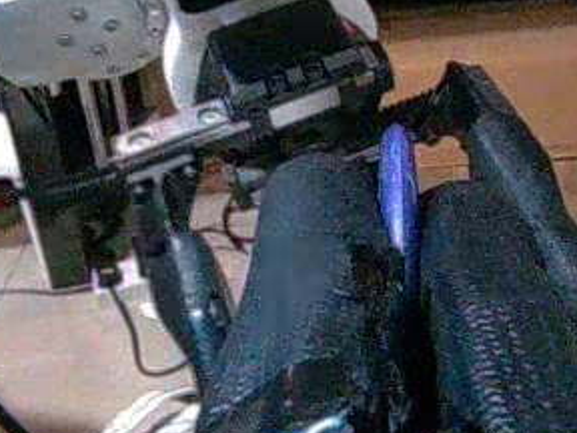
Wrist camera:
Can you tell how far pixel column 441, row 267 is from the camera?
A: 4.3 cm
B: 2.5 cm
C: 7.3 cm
C
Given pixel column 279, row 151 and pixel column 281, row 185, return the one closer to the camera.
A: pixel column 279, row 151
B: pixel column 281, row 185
B
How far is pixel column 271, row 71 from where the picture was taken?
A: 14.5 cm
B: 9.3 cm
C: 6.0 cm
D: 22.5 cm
D
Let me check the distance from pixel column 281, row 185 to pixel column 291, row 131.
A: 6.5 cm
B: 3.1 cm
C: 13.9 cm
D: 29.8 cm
C
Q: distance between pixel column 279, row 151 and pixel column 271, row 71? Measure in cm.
2.3 cm
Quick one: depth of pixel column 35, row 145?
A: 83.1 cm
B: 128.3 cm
B
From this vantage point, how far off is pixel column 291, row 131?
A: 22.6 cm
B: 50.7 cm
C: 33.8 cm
A
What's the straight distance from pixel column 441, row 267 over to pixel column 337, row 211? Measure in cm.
1.1 cm
